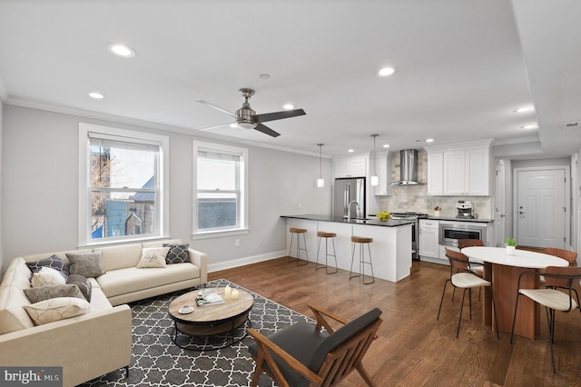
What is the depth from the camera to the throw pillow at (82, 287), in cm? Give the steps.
Opposite edges: (69, 275), (91, 294)
True span parallel to the image plane ≈ 31.4 cm
Apparent span = √((91 - 69)² + (294 - 275)²) = 29 px
Focal length ≈ 270 px
Distance from the camera = focal length · true span / apparent span = 270 · 31.4 / 29 = 292.3 cm
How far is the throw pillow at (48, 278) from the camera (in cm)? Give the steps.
Opposite edges: (30, 281), (66, 278)
True span parallel to the image plane ≈ 34.0 cm
Apparent span = √((66 - 30)² + (281 - 278)²) = 36 px
Distance from the camera = focal length · true span / apparent span = 270 · 34.0 / 36 = 255.0 cm
